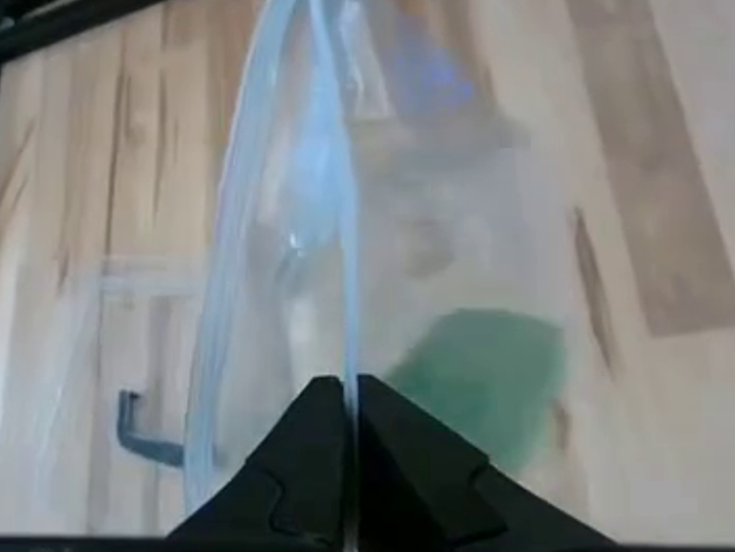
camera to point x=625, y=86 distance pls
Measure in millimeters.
425
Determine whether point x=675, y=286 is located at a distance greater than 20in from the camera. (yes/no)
no
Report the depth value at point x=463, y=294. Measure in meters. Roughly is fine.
0.41
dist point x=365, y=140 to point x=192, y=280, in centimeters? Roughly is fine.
15
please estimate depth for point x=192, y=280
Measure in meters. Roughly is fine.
0.47
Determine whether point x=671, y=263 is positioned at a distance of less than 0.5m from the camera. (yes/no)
yes
